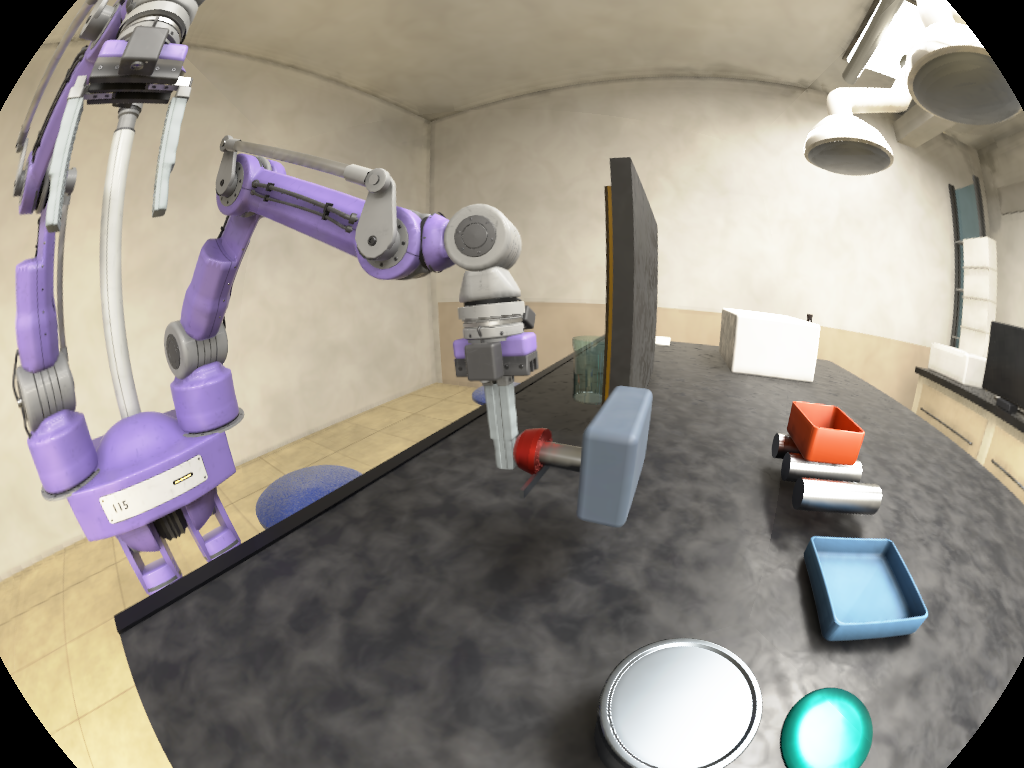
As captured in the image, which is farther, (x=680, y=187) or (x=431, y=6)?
(x=680, y=187)

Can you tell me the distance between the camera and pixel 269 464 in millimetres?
2065

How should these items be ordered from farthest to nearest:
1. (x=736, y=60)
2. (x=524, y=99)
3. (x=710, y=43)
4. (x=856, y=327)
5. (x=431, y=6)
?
(x=524, y=99)
(x=856, y=327)
(x=736, y=60)
(x=710, y=43)
(x=431, y=6)

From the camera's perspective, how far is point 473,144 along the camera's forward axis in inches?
122.86

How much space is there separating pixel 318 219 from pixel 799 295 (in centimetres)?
325.4

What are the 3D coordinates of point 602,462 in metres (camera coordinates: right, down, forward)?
(0.070, 0.061, 0.260)

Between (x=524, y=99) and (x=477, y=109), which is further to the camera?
(x=477, y=109)

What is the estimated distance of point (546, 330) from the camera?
3319mm

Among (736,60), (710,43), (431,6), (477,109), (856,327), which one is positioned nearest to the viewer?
(431,6)

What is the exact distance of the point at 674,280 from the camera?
266.8 centimetres

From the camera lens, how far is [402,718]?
164mm

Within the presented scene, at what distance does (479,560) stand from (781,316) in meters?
1.512

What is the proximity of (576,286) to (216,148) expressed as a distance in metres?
3.217

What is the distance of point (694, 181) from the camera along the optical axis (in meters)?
2.336

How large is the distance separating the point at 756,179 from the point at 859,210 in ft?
3.420

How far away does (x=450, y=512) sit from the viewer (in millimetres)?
435

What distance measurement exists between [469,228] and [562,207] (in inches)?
120.32

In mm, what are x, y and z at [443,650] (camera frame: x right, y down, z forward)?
(-58, 226, 233)

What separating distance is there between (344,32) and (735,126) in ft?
10.557

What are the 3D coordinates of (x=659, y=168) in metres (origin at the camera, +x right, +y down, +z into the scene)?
(1.273, -1.860, 2.436)

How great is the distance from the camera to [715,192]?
228.2cm

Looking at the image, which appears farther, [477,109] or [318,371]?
[477,109]

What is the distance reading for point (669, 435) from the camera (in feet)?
2.116
